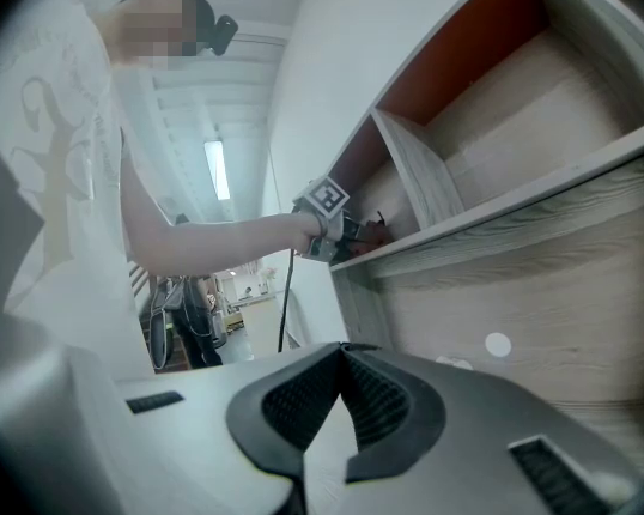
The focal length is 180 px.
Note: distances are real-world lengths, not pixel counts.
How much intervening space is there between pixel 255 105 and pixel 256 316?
7.153ft

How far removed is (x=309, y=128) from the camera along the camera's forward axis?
860mm

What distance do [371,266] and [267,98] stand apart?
2198 millimetres

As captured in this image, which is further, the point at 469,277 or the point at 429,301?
the point at 429,301

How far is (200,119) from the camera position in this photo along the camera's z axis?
1559 millimetres

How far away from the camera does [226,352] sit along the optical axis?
2.807 m

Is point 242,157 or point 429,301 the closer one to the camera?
point 429,301

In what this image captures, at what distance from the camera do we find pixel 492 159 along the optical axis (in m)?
0.184

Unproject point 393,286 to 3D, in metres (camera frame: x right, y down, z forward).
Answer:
(0.189, 0.079, 0.454)

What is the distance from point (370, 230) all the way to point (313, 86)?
92.0cm

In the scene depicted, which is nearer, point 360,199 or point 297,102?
point 360,199

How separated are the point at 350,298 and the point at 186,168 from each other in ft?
10.108

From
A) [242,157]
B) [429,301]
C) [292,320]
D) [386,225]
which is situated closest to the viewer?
[429,301]

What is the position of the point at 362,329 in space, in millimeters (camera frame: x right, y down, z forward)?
(109, 202, 473)

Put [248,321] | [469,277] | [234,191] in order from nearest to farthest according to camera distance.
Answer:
1. [469,277]
2. [248,321]
3. [234,191]

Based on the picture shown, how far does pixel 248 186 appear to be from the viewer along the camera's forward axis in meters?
3.011

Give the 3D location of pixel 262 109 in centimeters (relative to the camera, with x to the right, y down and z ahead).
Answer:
(-71.9, -169.0, 169.0)

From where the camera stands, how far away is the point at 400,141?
22.7 cm

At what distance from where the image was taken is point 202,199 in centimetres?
305.7

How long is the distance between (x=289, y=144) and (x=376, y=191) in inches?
42.31

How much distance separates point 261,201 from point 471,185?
9.653ft

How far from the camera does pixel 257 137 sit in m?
2.077

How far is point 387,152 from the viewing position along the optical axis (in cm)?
34.6
